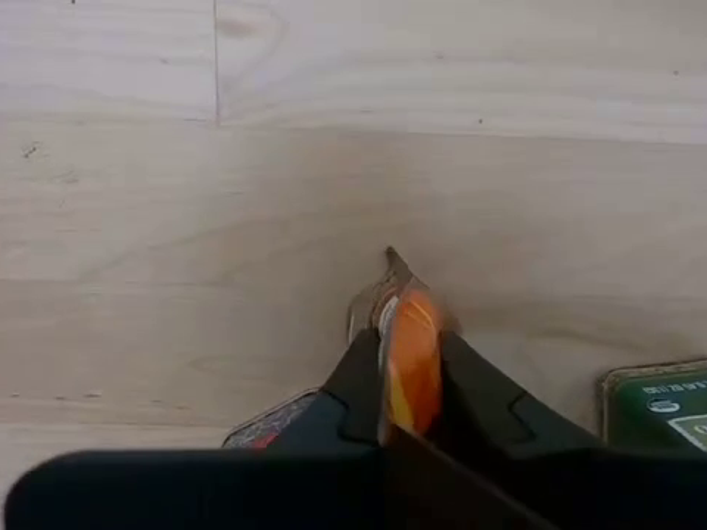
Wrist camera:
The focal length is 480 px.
Operator: Hey, which is nearer the camera, the surface at (634, 97) or the orange sachet located at (408, 361)? Use a full sentence.
Robot: In this photo, of the surface at (634, 97) and the orange sachet located at (408, 361), the one closer to the camera is the orange sachet located at (408, 361).
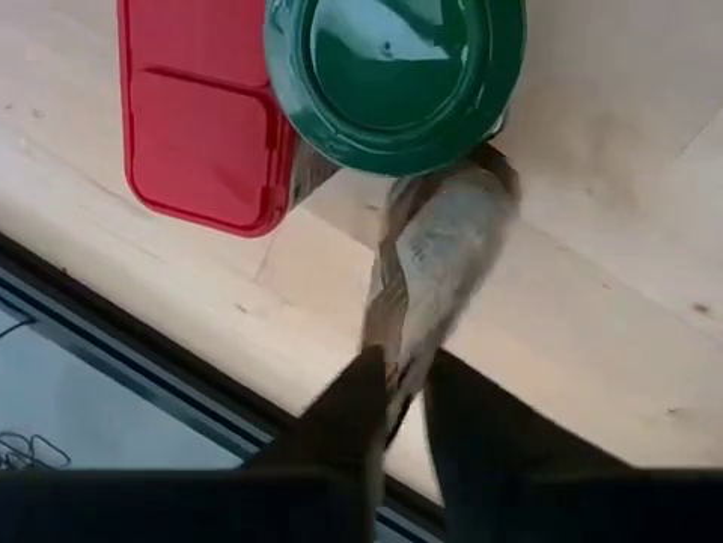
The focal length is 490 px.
Operator: Hey, which is nearer the camera, the surface at (342, 162) or the surface at (26, 222)? Use a full sentence.
Robot: In this photo, of the surface at (342, 162) and the surface at (26, 222), the one closer to the camera is the surface at (342, 162).
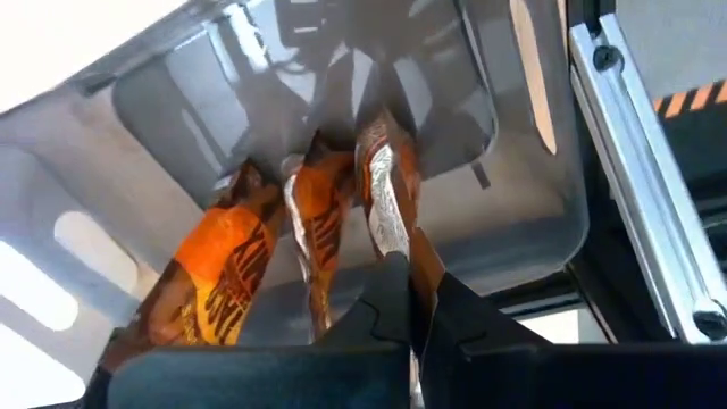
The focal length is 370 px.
Operator: Hey, which is nearer the camera, the surface at (372, 107) or the brown-orange sachet located at (384, 186)? Use a full sentence.
Robot: In this photo, of the surface at (372, 107) and the brown-orange sachet located at (384, 186), the one closer to the camera is the brown-orange sachet located at (384, 186).
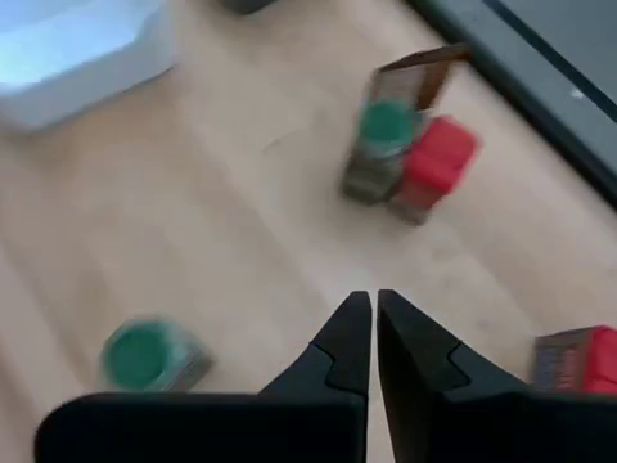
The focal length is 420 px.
Operator: Hey, which is nearer the camera, the surface at (161, 286) or the lone green-lidded jar located at (149, 356)? Use a full sentence.
Robot: In this photo, of the surface at (161, 286) and the lone green-lidded jar located at (149, 356), the one closer to the camera is the lone green-lidded jar located at (149, 356).
